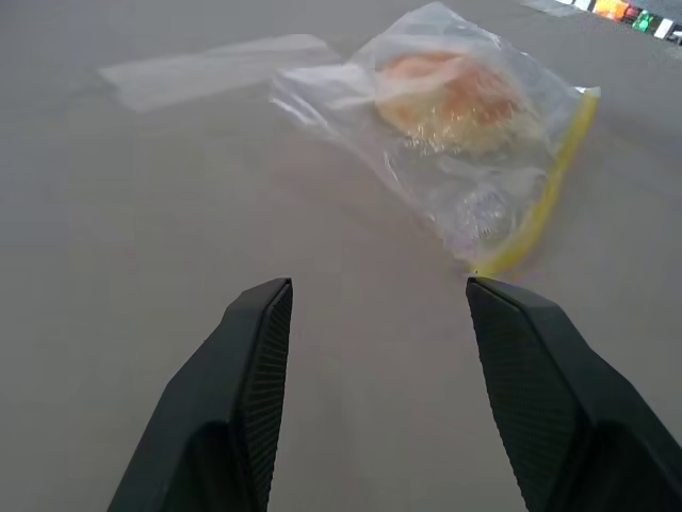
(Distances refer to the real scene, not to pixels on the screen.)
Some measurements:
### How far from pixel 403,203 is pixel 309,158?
6.3 centimeters

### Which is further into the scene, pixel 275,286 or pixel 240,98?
Pixel 240,98 sits farther back.

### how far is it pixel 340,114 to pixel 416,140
approx 5.4 centimeters

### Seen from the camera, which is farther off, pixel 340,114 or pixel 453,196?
Pixel 340,114, it's more distant.

